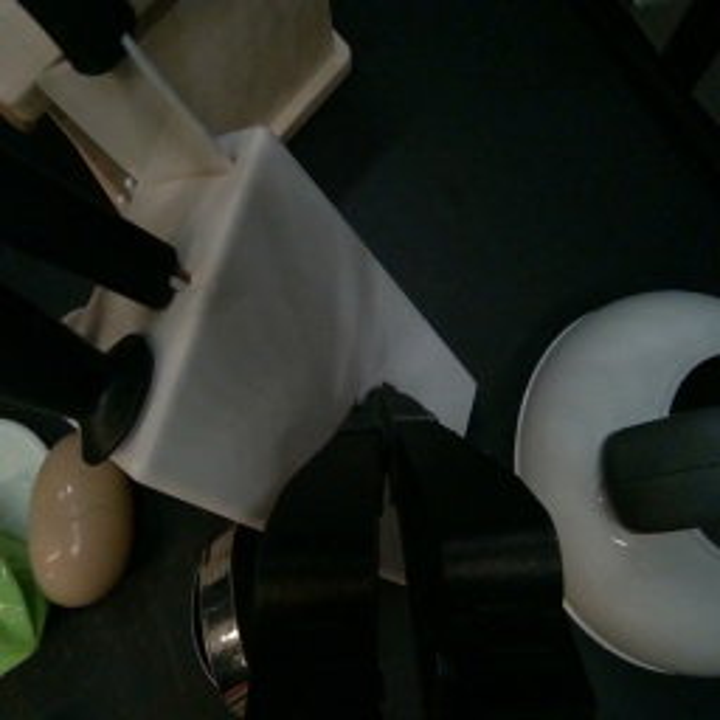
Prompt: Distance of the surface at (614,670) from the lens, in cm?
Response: ~17.4 centimetres

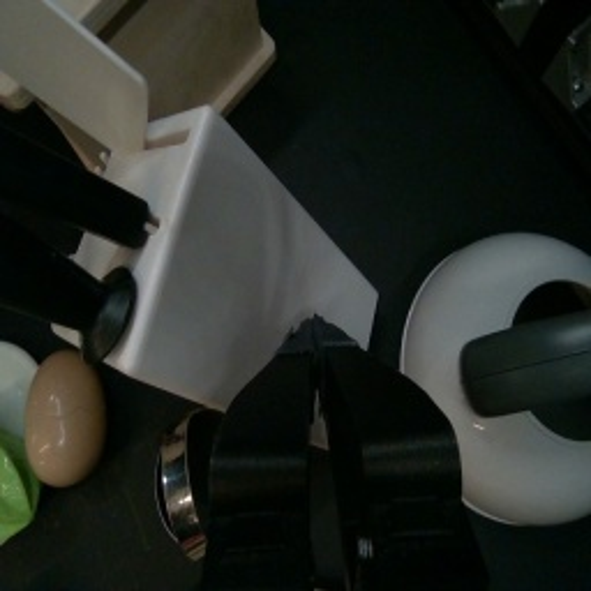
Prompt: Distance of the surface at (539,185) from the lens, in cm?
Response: ~22.6 centimetres

